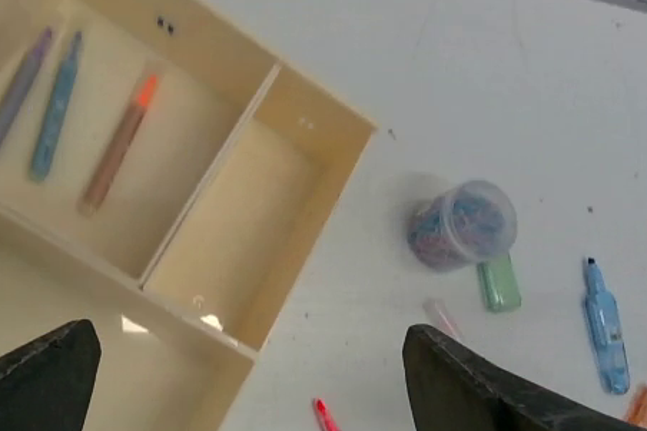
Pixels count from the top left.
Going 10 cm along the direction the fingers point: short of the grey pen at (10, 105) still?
yes
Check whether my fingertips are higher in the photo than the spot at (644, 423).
yes
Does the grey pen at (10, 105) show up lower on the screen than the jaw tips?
no
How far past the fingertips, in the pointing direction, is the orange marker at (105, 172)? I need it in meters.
roughly 0.192 m
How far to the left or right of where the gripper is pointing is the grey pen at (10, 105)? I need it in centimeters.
15.5 cm left
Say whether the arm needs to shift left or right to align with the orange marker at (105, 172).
left
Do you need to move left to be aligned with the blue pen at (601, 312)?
no
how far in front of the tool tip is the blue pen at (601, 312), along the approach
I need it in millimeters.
roughly 192 mm
